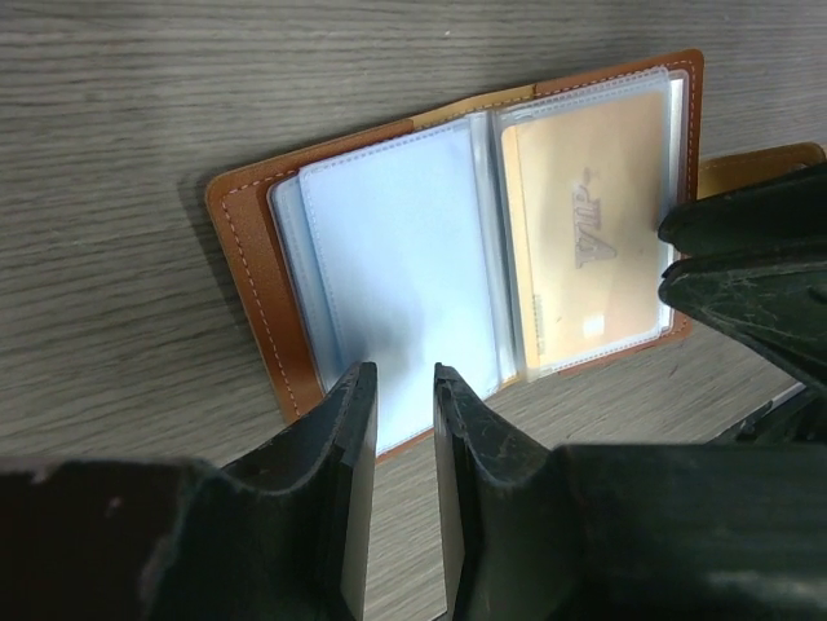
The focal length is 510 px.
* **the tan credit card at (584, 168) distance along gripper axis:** 54 millimetres
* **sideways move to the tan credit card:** 57 millimetres right
